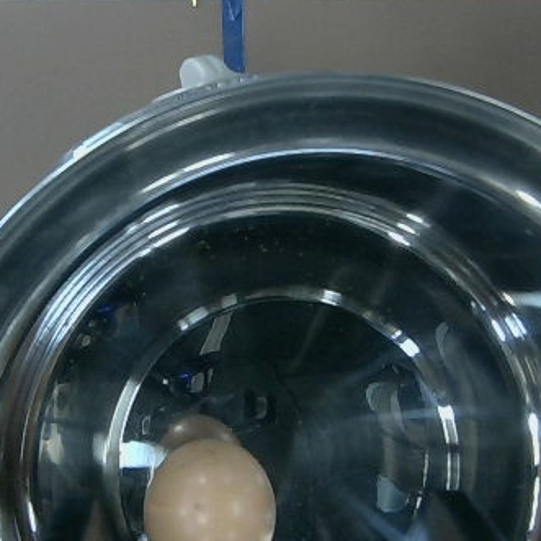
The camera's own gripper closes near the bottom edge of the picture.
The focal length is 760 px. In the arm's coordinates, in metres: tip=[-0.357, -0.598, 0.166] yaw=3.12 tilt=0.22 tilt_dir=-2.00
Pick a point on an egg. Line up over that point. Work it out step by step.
Egg: at (210, 514)
Going straight down, the gripper lands at: (219, 463)
Error right in the picture ~ -0.004 m
Error up in the picture ~ -0.014 m
Picture right, in the arm's axes = (cos(yaw), sin(yaw)) = (cos(3.12), sin(3.12)) = (-1.000, 0.022)
Picture up, in the arm's axes = (-sin(yaw), cos(yaw)) = (-0.022, -1.000)
Move = error right * picture right + error up * picture up = -0.004 * (-1.000, 0.022) + (-0.014) * (-0.022, -1.000) = (0.004, 0.014) m
Goal = tip + move = (-0.357, -0.598) + (0.004, 0.014) = (-0.353, -0.584) m
Length of the move = sqrt(0.004**2 + 0.014**2) = 0.015 m
Lined up before the move (within 0.02 m)? 0.015 < 0.02, so yes
